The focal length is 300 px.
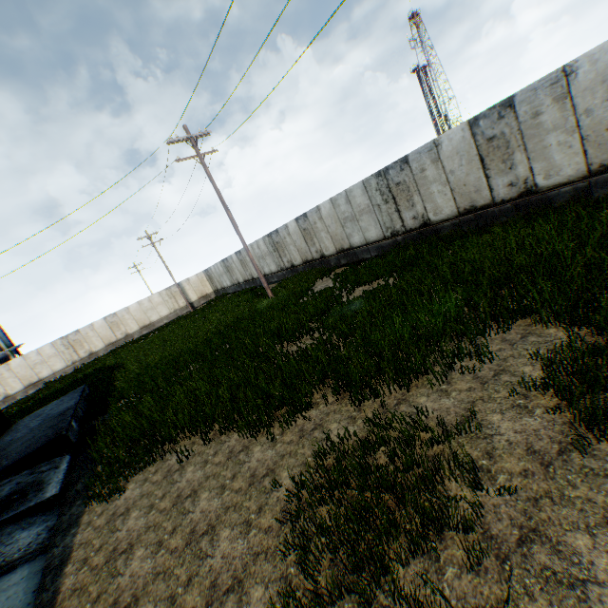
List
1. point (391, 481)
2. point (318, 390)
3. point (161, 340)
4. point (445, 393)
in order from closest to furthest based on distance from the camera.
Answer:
point (391, 481)
point (445, 393)
point (318, 390)
point (161, 340)

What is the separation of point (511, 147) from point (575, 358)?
8360 millimetres

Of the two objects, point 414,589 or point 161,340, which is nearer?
point 414,589

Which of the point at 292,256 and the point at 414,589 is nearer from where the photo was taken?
the point at 414,589

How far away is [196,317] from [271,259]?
7.99 meters

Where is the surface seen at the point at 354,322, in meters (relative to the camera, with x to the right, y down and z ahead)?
(1.37, 0.50, 8.17)

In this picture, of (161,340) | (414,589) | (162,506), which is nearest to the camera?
(414,589)

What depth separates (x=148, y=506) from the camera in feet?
16.5

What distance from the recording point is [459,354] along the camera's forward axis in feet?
15.5

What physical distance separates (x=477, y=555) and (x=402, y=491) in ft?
2.60

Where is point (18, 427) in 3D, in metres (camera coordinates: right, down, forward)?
(-12.35, 5.32, 13.15)

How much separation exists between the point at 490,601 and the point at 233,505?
313 cm

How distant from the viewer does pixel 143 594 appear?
11.6 ft

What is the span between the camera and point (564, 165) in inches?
340

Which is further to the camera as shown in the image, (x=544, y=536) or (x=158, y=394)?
(x=158, y=394)

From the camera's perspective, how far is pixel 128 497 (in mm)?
5551

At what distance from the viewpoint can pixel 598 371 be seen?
3.42m

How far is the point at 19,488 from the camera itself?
23.7 ft

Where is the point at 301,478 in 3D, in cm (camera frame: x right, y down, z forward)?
(-3, 224, 391)

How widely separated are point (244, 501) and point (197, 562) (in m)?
0.81

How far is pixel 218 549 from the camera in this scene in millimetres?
3648

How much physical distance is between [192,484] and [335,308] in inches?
238

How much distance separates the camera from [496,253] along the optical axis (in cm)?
756
